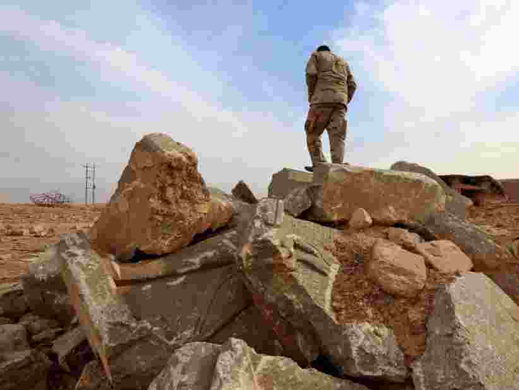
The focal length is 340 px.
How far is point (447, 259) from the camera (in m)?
2.311
